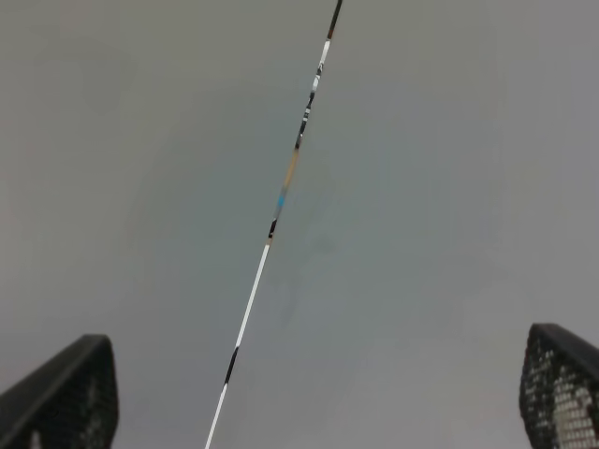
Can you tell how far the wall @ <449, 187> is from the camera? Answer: 0.474 meters
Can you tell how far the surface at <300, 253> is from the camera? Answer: 0.488 meters
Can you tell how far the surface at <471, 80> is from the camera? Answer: 0.453 meters
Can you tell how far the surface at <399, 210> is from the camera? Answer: 0.479 meters
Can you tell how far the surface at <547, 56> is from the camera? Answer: 0.446 meters
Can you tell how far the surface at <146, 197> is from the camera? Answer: 0.478 meters
